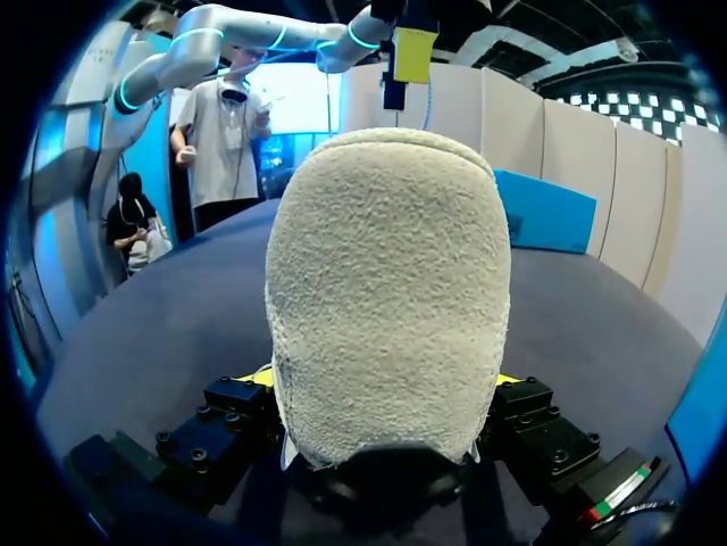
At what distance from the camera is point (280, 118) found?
4.732ft

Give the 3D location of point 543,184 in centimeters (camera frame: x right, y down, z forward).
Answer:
(31.2, -18.1, 35.3)

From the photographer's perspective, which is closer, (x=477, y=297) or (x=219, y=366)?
(x=477, y=297)

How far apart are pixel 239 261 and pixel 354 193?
12.39 inches

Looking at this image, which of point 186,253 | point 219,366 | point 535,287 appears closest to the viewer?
point 219,366

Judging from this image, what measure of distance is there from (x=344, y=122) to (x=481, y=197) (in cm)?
208.9

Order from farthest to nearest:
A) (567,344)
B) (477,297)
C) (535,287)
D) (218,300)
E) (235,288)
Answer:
(535,287) > (235,288) > (218,300) > (567,344) > (477,297)

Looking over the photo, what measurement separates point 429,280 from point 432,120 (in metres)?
1.977

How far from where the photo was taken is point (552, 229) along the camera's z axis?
0.395 meters

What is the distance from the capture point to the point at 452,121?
1.503m

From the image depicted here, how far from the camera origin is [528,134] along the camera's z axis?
1523 millimetres

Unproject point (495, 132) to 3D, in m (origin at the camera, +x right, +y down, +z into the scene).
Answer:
(0.922, -1.169, 1.478)

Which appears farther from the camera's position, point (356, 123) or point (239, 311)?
point (356, 123)

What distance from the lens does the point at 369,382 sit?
0.176 ft

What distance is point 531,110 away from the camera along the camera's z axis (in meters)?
1.419

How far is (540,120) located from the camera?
147.1cm

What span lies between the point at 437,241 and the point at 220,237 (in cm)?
50.5

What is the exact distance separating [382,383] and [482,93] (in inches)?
83.16

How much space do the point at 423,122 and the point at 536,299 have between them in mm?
1831

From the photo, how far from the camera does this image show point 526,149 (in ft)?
5.199

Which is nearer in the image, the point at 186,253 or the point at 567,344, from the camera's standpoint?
the point at 567,344

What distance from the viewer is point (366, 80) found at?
4.883 feet

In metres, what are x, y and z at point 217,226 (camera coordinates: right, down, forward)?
(-0.412, -0.134, 0.497)
